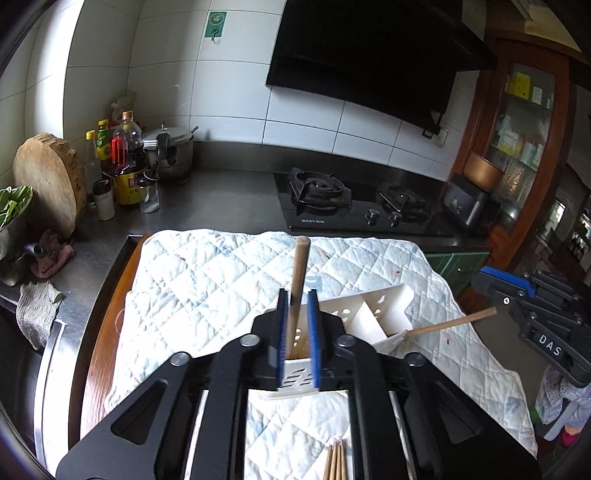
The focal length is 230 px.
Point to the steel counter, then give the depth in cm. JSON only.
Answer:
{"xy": [222, 199], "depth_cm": 69.9}

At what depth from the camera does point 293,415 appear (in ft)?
0.76

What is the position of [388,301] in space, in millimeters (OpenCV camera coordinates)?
(121, 84, 281)

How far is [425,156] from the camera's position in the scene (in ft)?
3.62

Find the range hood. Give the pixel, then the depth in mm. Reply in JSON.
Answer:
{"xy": [369, 55], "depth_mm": 673}

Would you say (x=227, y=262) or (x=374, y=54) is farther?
(x=374, y=54)

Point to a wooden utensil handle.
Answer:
(298, 273)

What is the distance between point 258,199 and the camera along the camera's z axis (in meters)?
0.75

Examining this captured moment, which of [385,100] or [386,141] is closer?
[385,100]

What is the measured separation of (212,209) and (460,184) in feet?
3.63

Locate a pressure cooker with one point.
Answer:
(170,151)

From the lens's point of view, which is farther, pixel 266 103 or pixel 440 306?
pixel 266 103

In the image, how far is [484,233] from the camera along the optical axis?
35.32 inches

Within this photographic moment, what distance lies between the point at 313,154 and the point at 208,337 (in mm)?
883

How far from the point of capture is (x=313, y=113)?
34.76 inches

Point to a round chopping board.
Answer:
(48, 181)

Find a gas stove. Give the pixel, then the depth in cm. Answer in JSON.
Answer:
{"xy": [355, 203], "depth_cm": 88.0}

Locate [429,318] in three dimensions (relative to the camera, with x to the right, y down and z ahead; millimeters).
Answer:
(284, 173, 412)

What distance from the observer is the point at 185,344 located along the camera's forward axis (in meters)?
0.28

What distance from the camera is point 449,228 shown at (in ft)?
2.93

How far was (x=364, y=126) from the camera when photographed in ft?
3.14

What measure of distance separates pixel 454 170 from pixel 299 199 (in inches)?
43.88

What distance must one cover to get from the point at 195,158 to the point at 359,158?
76.7 cm
